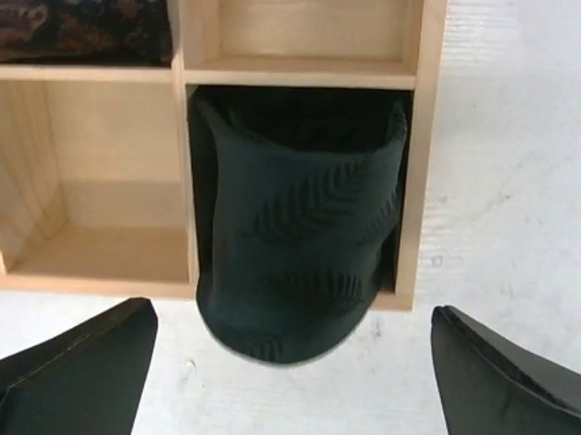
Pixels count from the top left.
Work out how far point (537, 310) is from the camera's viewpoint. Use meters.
0.247 metres

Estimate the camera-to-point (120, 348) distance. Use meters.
0.125 metres

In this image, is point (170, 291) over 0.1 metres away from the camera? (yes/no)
yes

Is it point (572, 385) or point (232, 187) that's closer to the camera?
point (572, 385)

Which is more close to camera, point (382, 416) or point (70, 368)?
point (70, 368)

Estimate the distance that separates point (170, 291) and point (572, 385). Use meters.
0.149 metres

